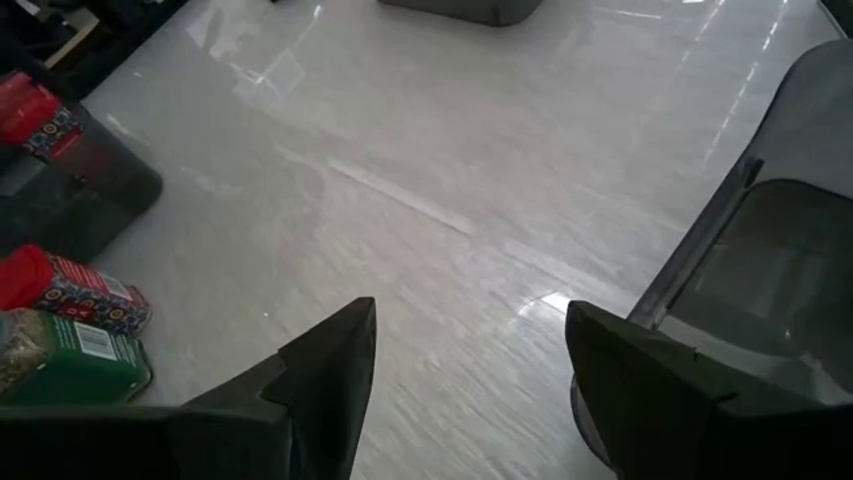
**Suppose the image were accidentally flipped top-to-bottom. On which side of centre would the green-lidded jar then be, left or right?**
left

**Would cropping away the right half of the photo leave the part of the red boxy spice tin near column 48, row 284 in it?**
yes

